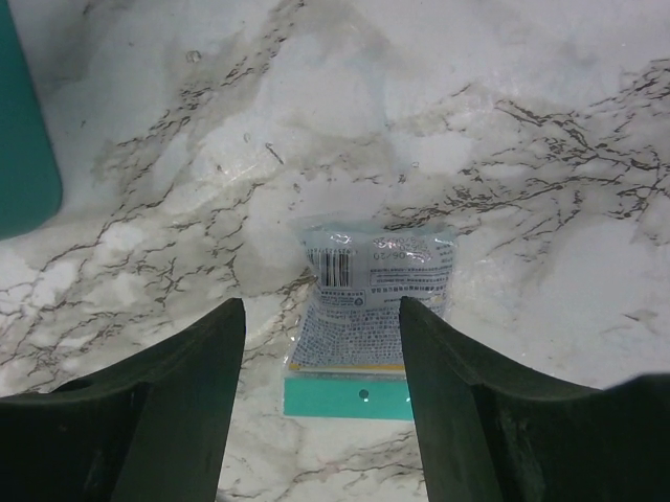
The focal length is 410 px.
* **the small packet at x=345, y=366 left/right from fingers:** Right by 1.0 cm
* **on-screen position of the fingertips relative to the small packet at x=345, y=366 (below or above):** Above
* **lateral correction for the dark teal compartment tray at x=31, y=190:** Left
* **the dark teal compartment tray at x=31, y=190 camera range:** 17.3 cm
